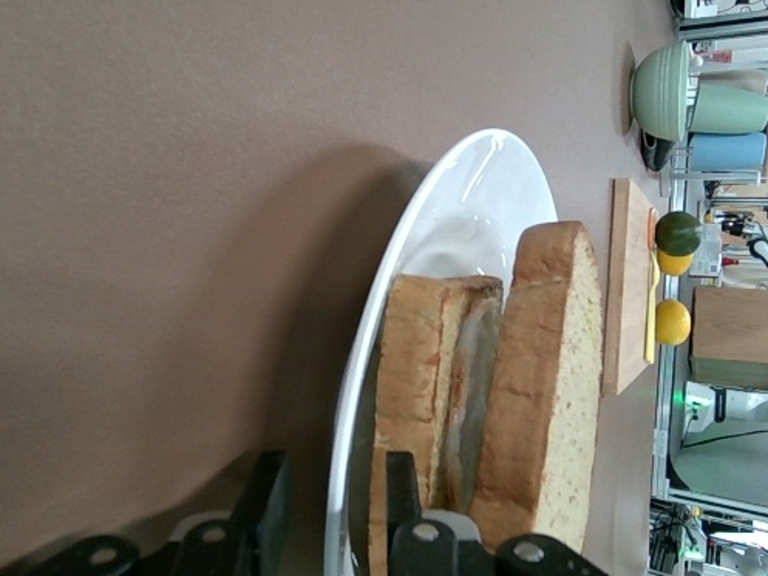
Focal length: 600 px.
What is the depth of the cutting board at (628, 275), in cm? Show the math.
Actual size ~ 23.9 cm
Edges: (625, 389), (632, 180)
Size in pixels = sqrt((632 - 625)**2 + (389 - 180)**2) = 209 px
Distance = focal length * actual size / size in pixels = 600 * 23.9 / 209 = 68.6 cm
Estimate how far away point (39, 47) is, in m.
0.103
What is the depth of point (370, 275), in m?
0.204
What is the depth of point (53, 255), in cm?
10.7
